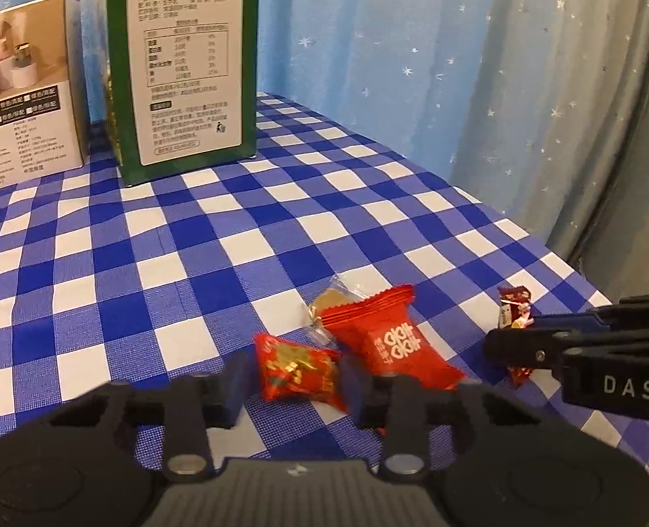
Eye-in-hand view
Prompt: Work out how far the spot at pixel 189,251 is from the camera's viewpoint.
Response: About 0.225 m.

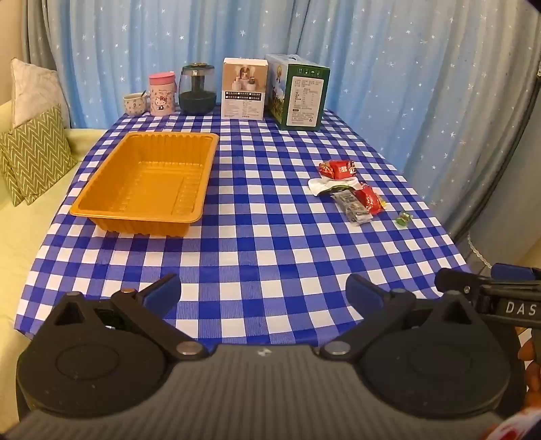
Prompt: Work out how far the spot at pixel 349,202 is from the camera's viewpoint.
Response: About 0.465 m.

